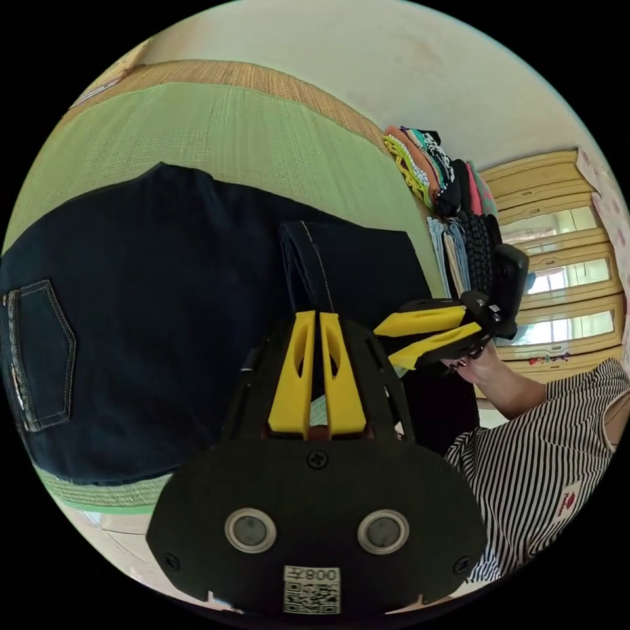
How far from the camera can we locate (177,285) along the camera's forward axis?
0.598ft

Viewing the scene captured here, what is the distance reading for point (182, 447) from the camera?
0.156 meters

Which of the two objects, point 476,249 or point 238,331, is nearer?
point 238,331

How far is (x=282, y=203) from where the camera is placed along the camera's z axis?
28.2cm

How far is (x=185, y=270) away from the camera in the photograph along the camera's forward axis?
0.617 feet

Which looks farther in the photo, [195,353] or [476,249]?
[476,249]

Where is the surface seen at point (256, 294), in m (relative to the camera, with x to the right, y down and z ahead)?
(-0.086, -0.035, 0.242)

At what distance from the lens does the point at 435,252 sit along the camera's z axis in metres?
0.755

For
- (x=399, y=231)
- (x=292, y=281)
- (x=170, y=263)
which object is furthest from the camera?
(x=399, y=231)

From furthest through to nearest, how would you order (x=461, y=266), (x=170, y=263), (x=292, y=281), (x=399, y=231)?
(x=461, y=266) > (x=399, y=231) > (x=292, y=281) > (x=170, y=263)

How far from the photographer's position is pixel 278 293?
0.263m

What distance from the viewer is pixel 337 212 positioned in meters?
0.373

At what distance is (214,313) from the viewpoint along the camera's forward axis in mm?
207

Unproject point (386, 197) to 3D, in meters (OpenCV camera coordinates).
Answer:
(0.233, -0.431, 0.535)

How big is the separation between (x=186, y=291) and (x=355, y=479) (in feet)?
0.790

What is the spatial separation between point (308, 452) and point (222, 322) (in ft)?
0.671

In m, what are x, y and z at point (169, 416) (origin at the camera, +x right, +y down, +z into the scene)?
(-0.178, 0.113, 0.158)

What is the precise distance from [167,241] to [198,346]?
14.0 centimetres

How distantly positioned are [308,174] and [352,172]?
0.646 ft

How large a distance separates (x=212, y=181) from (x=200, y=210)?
5.8 centimetres

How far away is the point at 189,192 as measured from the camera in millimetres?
181

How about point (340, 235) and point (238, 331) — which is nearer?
point (238, 331)

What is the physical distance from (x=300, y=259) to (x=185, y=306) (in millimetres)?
173
